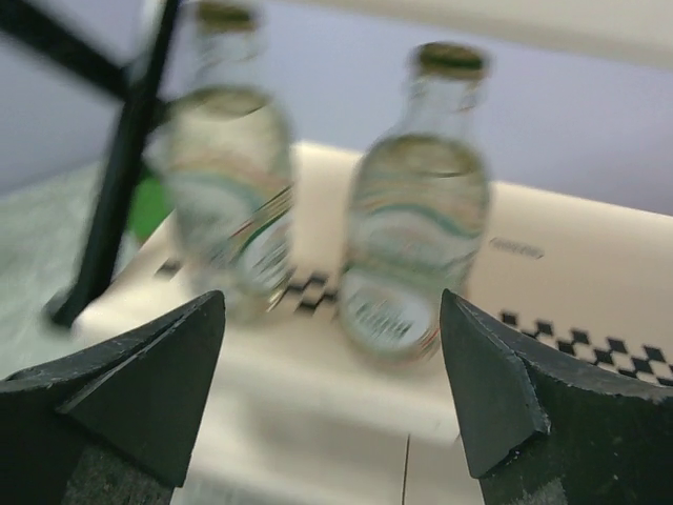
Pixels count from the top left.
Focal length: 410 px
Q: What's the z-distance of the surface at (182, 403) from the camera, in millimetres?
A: That's 113 millimetres.
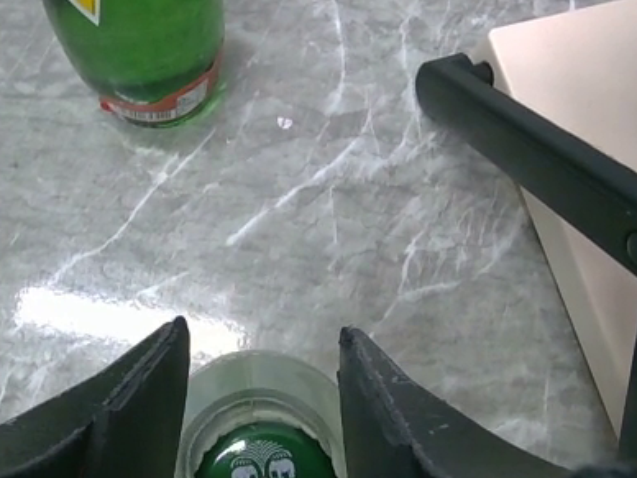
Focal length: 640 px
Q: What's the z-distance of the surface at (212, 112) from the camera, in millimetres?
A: That's 313 millimetres.
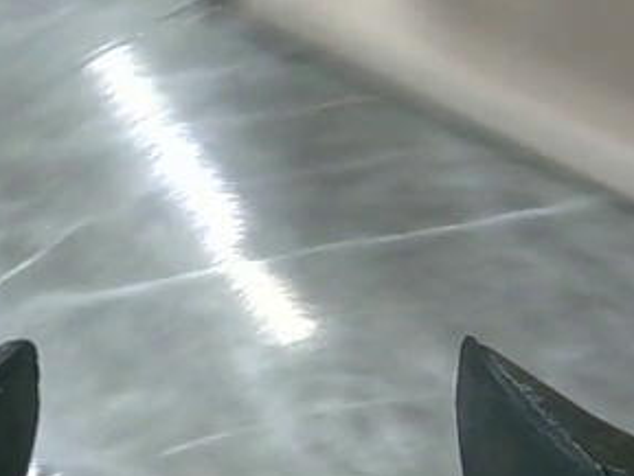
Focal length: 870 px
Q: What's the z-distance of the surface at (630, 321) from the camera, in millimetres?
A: That's 399 millimetres.
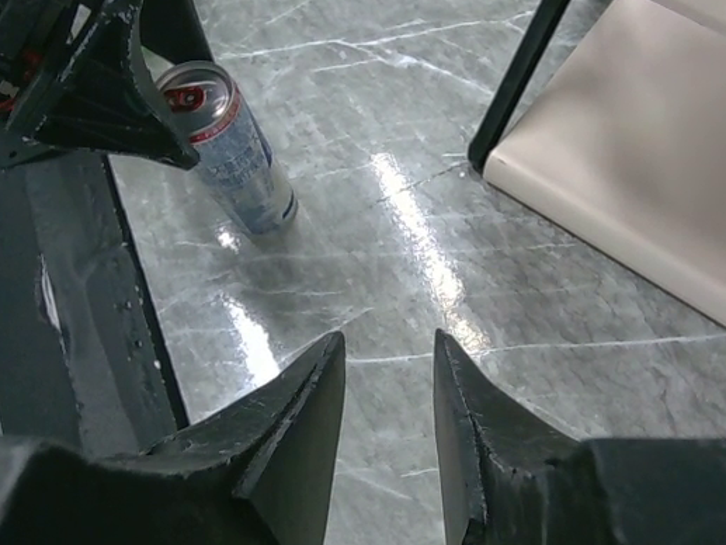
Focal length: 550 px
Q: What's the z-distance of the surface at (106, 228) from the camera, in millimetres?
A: That's 453 millimetres.
